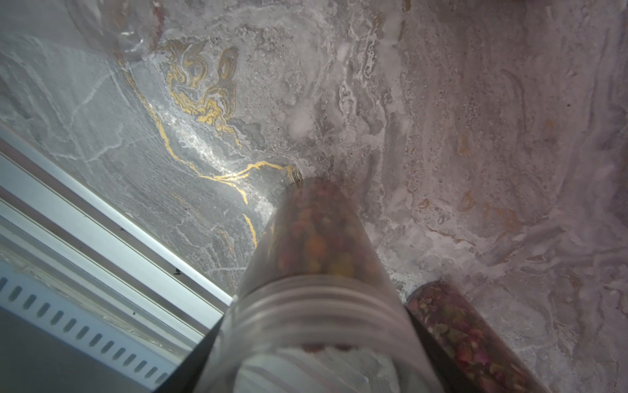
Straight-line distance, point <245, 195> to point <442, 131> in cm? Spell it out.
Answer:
Fifteen centimetres
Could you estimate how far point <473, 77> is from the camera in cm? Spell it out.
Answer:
Fifteen centimetres
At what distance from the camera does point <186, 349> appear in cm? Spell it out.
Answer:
Twenty centimetres
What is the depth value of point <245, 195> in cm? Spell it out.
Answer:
Sixteen centimetres
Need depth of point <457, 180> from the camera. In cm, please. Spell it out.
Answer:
Seventeen centimetres
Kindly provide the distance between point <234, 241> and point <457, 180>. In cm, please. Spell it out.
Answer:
Eighteen centimetres
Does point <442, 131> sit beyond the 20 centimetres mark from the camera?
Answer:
No
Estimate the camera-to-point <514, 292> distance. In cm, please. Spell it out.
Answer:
Twenty centimetres
